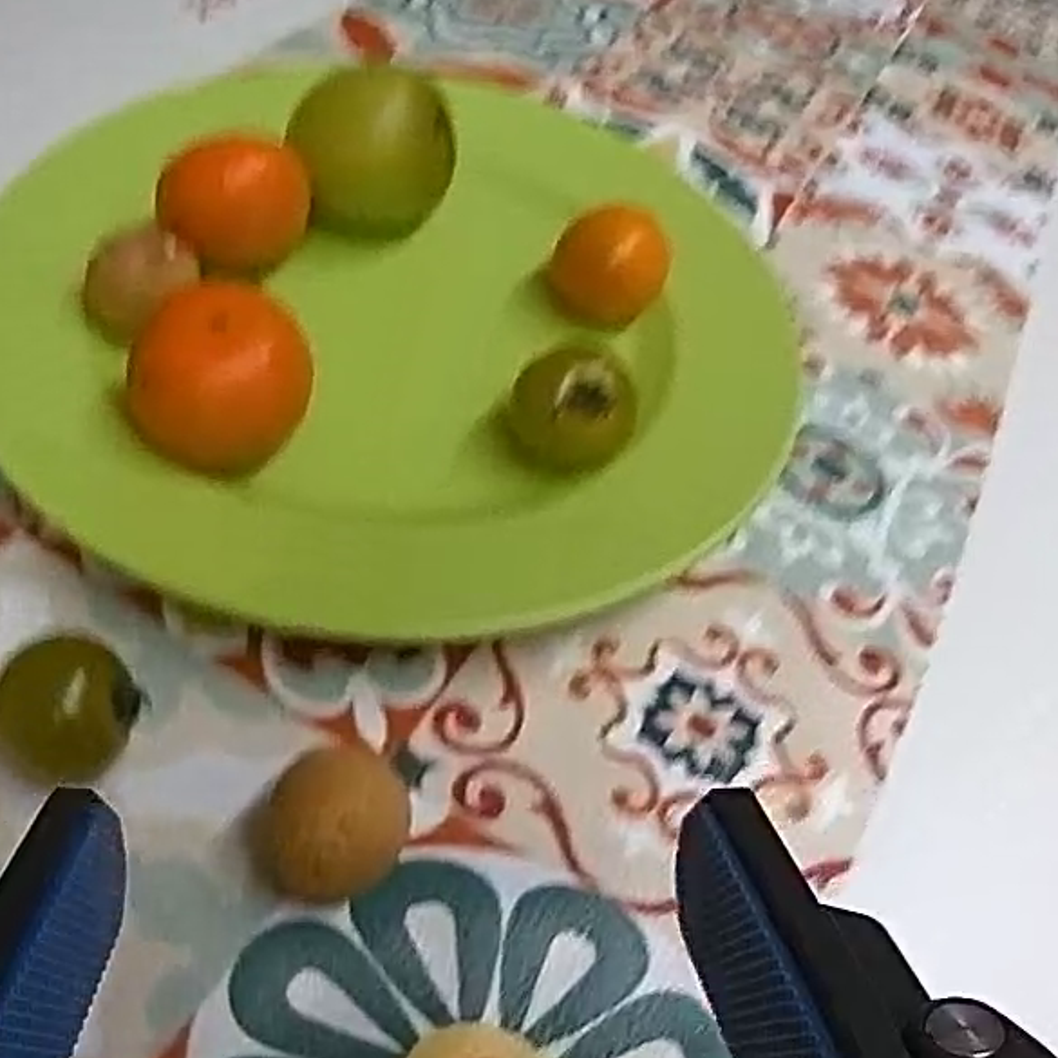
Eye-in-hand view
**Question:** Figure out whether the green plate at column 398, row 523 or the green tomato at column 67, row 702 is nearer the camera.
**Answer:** green tomato

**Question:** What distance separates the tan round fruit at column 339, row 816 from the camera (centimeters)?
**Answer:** 18.3

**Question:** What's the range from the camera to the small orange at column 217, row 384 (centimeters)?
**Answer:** 22.9

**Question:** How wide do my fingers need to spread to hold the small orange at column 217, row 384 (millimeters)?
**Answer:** 40

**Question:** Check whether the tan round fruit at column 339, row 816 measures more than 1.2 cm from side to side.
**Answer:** Yes.

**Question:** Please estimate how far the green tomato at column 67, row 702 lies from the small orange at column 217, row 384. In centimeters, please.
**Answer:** 7.4

